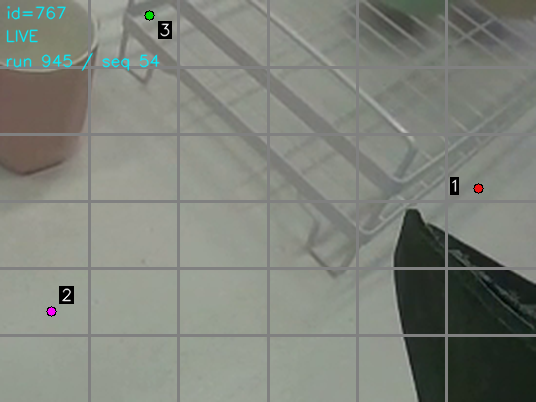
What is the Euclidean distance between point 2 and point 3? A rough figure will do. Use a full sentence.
Taking depth into account, point 2 and point 3 are 12 in apart.
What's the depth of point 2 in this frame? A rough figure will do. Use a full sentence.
The camera depth at point 2 is 18 in.
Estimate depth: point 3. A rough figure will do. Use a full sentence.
The z-distance from the camera to point 3 is 26 in.
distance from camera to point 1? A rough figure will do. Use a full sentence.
The distance from the camera to point 1 comes out to 25 in.
